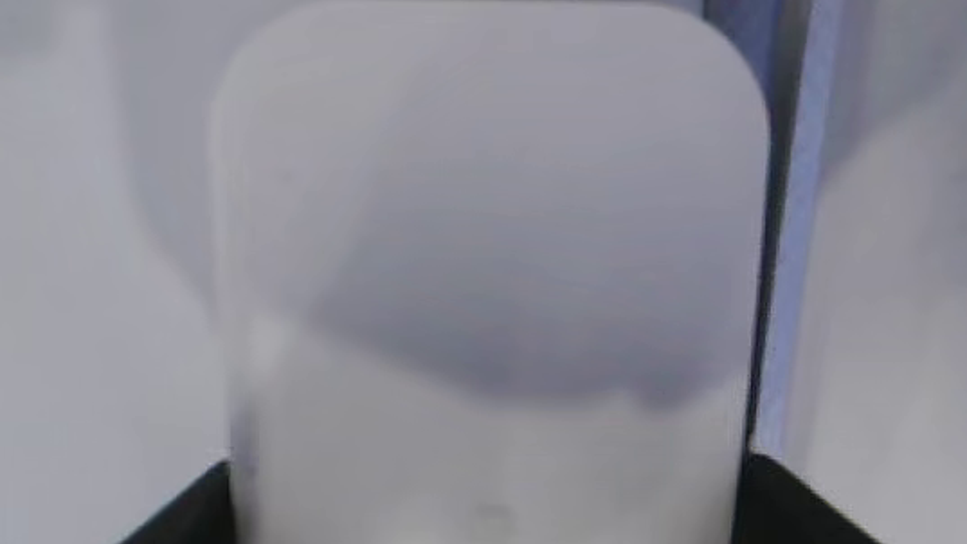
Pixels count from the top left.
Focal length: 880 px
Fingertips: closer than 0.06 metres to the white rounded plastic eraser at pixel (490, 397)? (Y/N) Y
